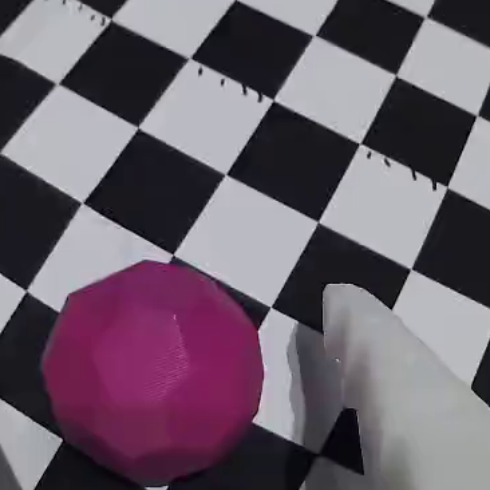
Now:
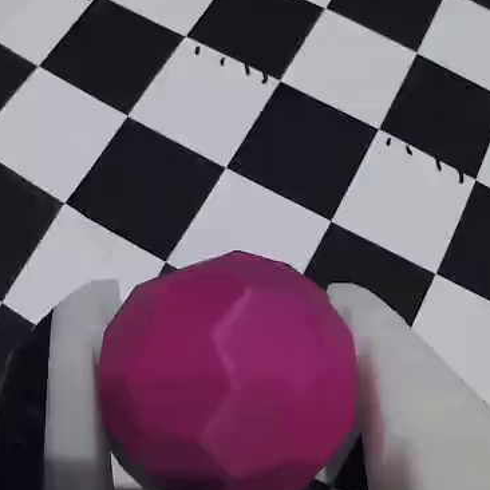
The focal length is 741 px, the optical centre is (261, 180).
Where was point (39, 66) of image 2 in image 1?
[58, 84]
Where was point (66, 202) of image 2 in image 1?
[84, 203]
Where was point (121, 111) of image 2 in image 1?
[132, 124]
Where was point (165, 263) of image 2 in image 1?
[173, 255]
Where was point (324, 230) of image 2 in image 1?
[312, 231]
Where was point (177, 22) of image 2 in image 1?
[182, 46]
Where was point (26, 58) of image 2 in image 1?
[46, 76]
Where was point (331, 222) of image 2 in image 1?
[318, 224]
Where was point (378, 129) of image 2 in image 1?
[359, 144]
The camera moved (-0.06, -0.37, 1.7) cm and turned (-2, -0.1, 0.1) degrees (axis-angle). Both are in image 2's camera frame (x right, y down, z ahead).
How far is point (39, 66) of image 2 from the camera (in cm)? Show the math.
In image 1: (58, 84)
Lens distortion: too large to triangulate
Depth by eye ≈ 13.0 cm
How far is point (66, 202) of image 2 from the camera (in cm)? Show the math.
In image 1: (84, 203)
Lens distortion: too large to triangulate
Depth by eye ≈ 12.0 cm
